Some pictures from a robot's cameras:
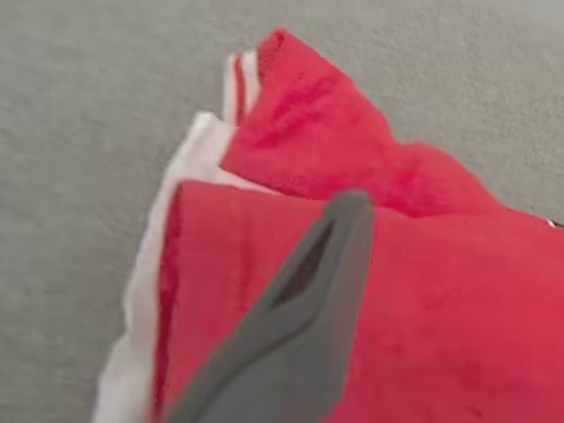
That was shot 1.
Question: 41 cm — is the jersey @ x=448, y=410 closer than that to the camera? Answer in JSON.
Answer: {"result": true}

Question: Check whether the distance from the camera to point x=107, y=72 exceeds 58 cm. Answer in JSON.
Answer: {"result": false}

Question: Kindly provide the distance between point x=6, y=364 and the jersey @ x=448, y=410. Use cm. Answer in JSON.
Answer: {"result_cm": 11.6}

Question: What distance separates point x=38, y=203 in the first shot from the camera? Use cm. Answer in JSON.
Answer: {"result_cm": 24.0}

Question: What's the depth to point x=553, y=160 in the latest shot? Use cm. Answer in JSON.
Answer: {"result_cm": 30.1}

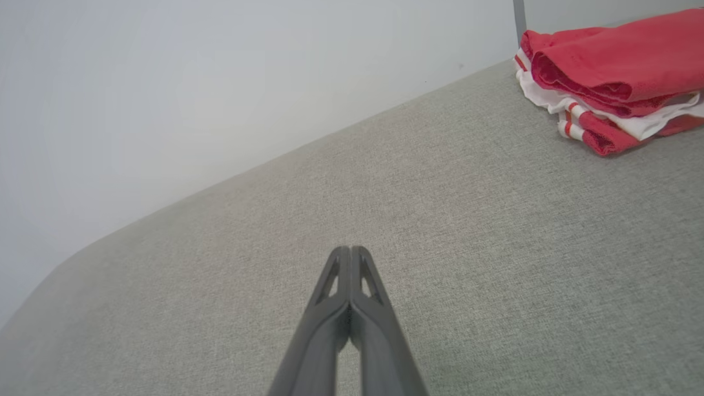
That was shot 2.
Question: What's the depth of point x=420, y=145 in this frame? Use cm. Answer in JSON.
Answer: {"result_cm": 30.3}

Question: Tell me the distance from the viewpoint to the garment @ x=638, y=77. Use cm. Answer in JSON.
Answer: {"result_cm": 19.1}

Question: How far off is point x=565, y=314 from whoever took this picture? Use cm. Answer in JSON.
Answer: {"result_cm": 14.9}

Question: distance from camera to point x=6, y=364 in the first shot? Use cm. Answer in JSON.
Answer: {"result_cm": 21.7}

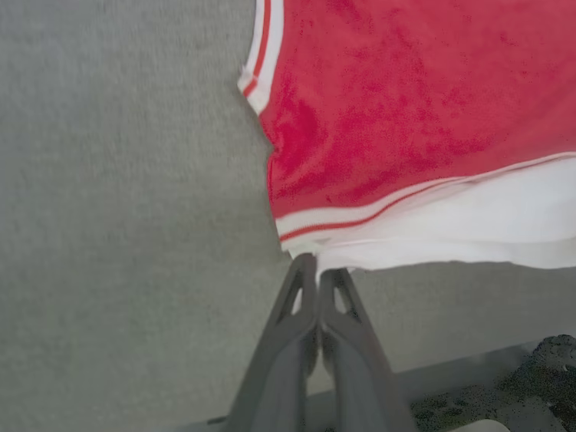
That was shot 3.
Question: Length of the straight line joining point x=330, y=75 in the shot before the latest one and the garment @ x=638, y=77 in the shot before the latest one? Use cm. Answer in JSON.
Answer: {"result_cm": 46.9}

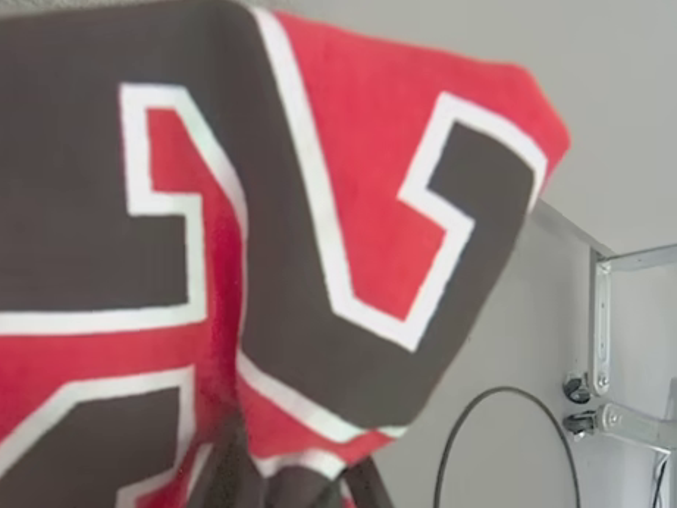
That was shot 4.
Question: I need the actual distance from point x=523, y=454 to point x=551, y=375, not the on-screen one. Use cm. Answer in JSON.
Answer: {"result_cm": 15.2}

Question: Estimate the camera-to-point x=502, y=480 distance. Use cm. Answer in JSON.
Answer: {"result_cm": 98.6}

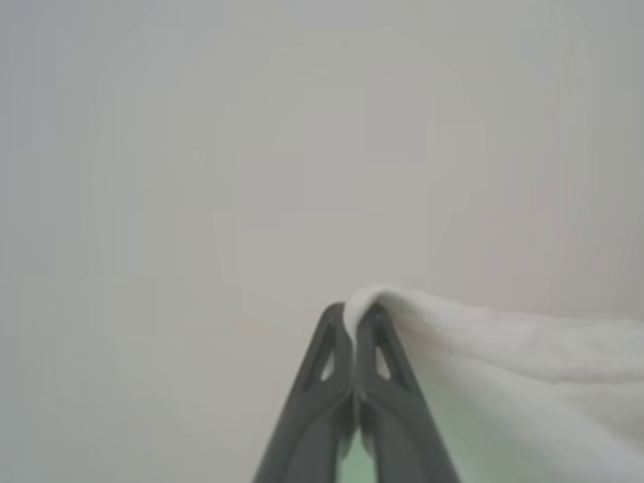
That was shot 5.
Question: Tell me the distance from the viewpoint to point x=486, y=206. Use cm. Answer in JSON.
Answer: {"result_cm": 42.6}

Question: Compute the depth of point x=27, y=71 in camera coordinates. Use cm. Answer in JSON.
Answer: {"result_cm": 40.9}

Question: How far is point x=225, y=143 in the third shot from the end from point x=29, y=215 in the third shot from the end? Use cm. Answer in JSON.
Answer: {"result_cm": 10.2}

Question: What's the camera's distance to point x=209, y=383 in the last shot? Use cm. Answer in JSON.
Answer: {"result_cm": 40.6}

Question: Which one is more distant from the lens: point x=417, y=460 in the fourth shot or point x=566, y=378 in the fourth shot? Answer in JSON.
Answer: {"result": "point x=566, y=378 in the fourth shot"}

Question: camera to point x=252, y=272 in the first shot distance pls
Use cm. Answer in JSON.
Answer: {"result_cm": 19.3}

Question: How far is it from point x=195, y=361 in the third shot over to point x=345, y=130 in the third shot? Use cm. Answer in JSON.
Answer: {"result_cm": 15.3}

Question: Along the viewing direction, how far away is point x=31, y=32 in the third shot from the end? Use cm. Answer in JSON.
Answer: {"result_cm": 20.3}

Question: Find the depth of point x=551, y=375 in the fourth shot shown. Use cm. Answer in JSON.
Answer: {"result_cm": 112.9}

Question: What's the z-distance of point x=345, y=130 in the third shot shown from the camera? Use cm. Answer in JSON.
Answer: {"result_cm": 21.7}

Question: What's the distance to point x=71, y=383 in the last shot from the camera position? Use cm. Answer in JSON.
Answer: {"result_cm": 39.5}

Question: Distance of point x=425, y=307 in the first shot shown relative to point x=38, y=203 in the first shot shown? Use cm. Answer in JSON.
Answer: {"result_cm": 11.8}

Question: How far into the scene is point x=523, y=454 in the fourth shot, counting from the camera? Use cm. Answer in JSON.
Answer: {"result_cm": 103.3}

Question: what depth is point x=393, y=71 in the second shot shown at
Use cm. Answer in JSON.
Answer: {"result_cm": 58.3}

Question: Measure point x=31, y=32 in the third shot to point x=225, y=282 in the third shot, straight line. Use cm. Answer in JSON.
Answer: {"result_cm": 16.3}

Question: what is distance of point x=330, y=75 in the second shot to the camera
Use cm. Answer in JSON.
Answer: {"result_cm": 58.5}

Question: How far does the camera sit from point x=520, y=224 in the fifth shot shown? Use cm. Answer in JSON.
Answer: {"result_cm": 42.6}

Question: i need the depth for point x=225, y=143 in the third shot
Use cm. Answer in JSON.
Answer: {"result_cm": 21.0}

